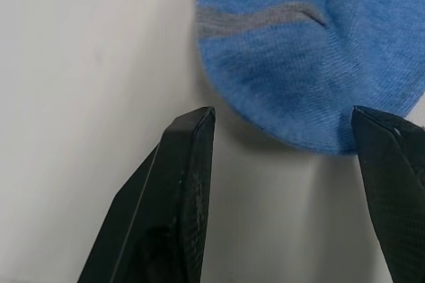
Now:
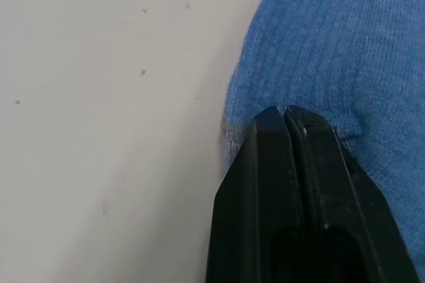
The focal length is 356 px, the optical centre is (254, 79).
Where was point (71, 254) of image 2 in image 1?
[65, 106]
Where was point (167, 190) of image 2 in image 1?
[148, 57]
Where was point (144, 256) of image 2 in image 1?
[129, 107]
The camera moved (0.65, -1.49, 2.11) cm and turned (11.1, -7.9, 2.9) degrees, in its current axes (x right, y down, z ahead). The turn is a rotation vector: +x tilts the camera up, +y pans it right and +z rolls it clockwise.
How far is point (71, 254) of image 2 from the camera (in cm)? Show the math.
In image 1: (65, 106)
Lens distortion: too large to triangulate
Depth ≈ 9.8 cm
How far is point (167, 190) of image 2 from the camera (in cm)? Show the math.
In image 1: (148, 57)
Lens distortion: small
With the camera's turn undone = (148, 57) rotated by (-11.1, 7.9, -2.9) degrees = (200, 130)
Disparity in y = 130 − 190 = -60 px
Pixels from centre = 130 − 79 = 51 px
Depth = (focal length × move down − pixels from centre × move ahead) / disparity = (356 × (-1.49) − 51 × 2.11) / (-60) = (-530.44 − 107.61) / (-60) = -638.05 / (-60) = 10.6 cm
